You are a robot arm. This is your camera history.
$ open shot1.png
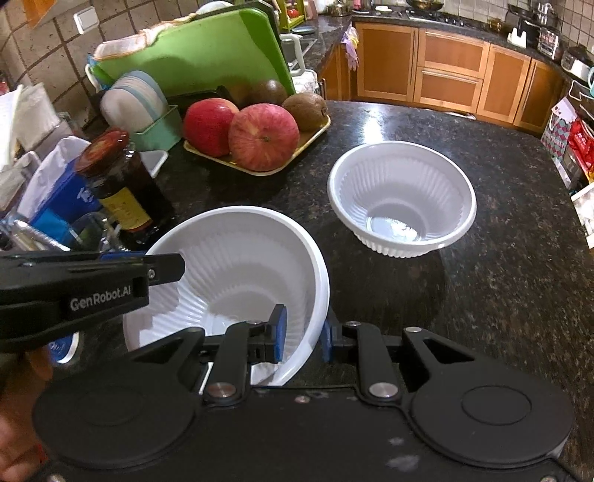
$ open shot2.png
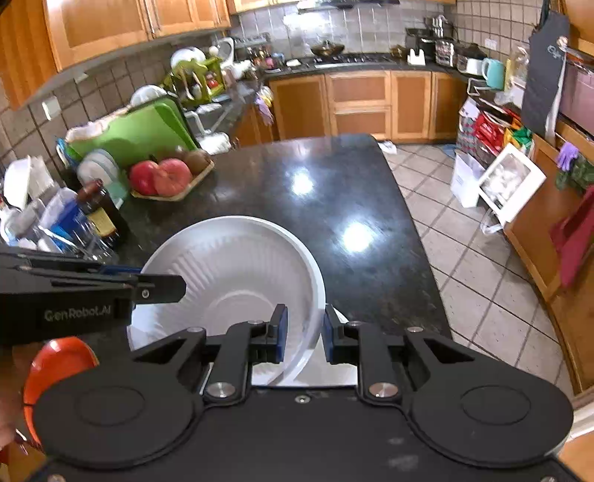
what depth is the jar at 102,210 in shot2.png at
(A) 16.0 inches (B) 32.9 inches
(A) 16.0 inches
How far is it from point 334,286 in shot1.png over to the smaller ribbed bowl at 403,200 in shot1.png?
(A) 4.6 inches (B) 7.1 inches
(A) 4.6 inches
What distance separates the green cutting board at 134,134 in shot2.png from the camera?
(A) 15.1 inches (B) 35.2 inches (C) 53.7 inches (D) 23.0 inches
(D) 23.0 inches
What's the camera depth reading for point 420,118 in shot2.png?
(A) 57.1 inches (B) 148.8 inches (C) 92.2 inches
(C) 92.2 inches
